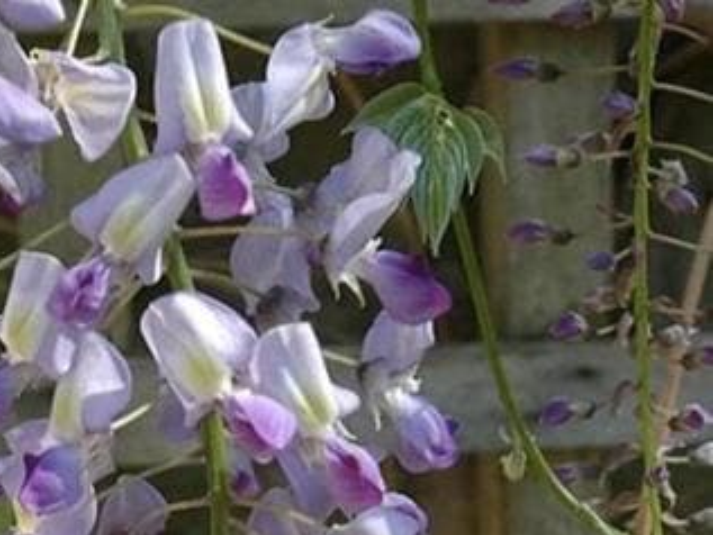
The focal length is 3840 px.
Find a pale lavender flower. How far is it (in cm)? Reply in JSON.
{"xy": [138, 212], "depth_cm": 62.9}
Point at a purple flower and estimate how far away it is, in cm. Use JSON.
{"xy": [192, 91], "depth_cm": 63.7}
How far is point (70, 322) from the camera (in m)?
0.635
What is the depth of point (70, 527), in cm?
64.9
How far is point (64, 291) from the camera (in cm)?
63.3
